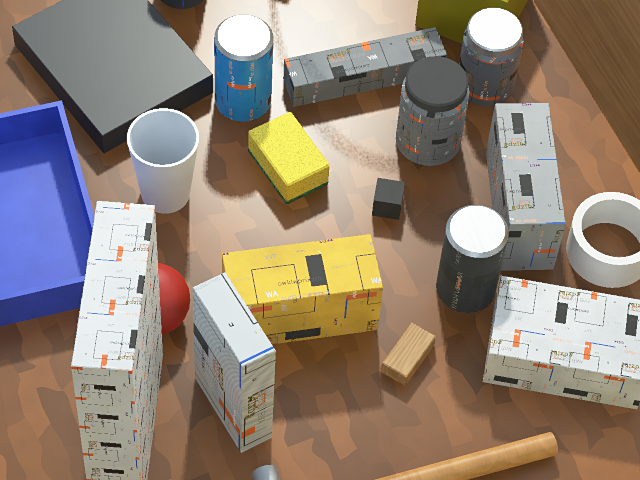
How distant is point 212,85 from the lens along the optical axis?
89.70 inches

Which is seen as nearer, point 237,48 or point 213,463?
point 213,463

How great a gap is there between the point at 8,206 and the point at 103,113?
151 millimetres

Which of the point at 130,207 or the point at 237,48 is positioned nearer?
the point at 130,207

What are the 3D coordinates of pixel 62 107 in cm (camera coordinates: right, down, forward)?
(-28.9, -14.9, 220.7)

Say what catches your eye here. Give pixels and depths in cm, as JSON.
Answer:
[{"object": "box", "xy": [233, 362], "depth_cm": 191.1}]

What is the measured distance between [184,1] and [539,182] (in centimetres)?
50.2

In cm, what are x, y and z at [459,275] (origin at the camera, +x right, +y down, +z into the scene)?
(14.8, 3.8, 208.2)

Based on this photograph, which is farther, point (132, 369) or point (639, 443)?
point (639, 443)

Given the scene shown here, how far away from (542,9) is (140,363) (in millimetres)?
1140

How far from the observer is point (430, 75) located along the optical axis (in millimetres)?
2171

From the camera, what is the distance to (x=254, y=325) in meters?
1.911

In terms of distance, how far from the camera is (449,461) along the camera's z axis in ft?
6.633

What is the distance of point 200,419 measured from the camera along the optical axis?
206.2 cm

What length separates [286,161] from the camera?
2.196 meters

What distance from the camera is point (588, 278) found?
2169 mm

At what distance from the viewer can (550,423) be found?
207.7 cm

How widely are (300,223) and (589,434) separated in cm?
40.0
